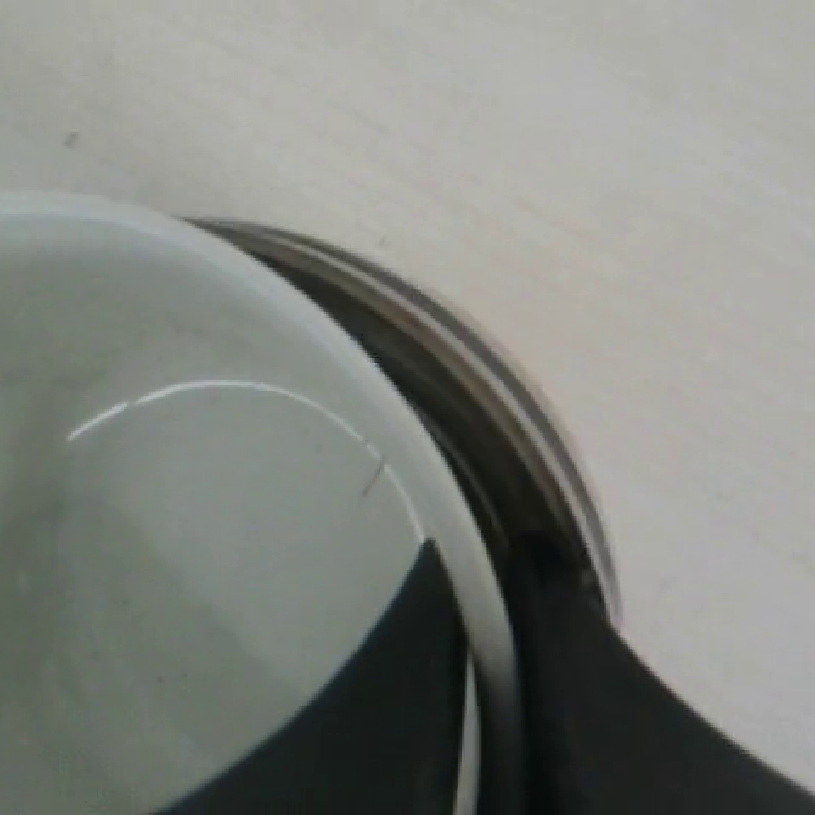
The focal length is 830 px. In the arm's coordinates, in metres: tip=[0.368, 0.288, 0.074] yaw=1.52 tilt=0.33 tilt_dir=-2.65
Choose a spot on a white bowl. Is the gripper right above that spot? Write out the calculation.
White bowl: pixel (153, 562)
Spot straight below the gripper: (535, 488)
Offset right in the image ≈ -0.069 m
Offset up in the image ≈ -0.009 m
Image right, in the arm's axes = (cos(yaw), sin(yaw)) = (cos(1.52), sin(1.52)) = (0.051, 0.999)
Image up, in the arm's axes = (-sin(yaw), cos(yaw)) = (-0.999, 0.051)
Move = offset right · image right + offset up · image up = -0.069 · (0.051, 0.999) + (-0.009) · (-0.999, 0.051) = (0.005, -0.069) m
Target = tip + move = (0.368, 0.288) + (0.005, -0.069) = (0.373, 0.219) m
Length of the move = √(0.005² + (-0.069)²) = 0.069 m
Lined up (within 0.02 m)? 0.069 ≥ 0.02, so no
